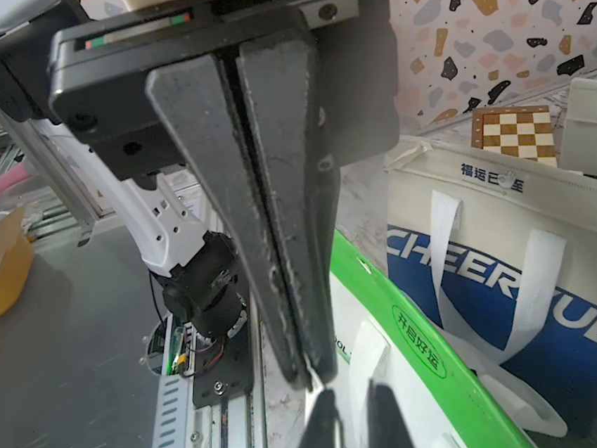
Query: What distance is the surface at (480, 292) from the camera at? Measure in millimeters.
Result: roughly 414 millimeters
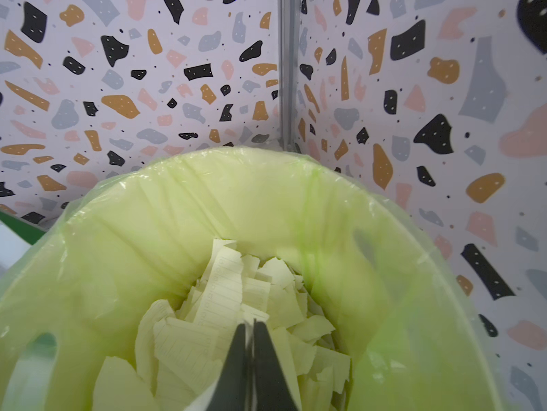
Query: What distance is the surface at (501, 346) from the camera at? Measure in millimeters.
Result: roughly 267 millimeters
